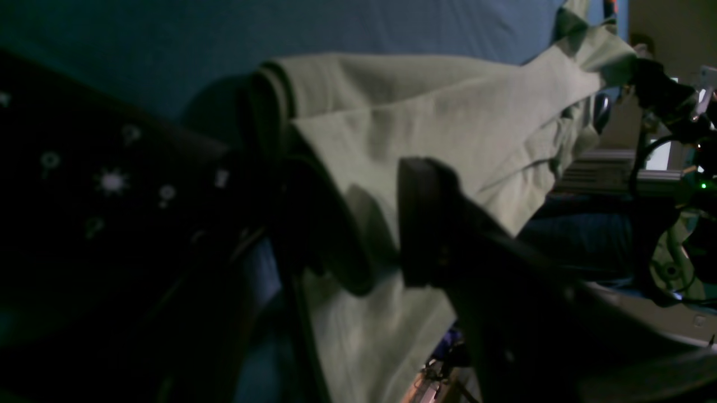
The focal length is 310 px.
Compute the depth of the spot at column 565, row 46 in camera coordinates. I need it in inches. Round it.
Roughly 14 in.
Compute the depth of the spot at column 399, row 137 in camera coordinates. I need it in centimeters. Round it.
The spot at column 399, row 137 sits about 14 cm away.
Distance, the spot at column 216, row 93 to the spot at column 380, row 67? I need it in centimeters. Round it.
The distance is about 7 cm.
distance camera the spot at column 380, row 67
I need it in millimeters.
That's 136 mm.
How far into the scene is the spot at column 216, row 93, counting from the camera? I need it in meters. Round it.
0.10 m.
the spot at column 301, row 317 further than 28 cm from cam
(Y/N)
N.
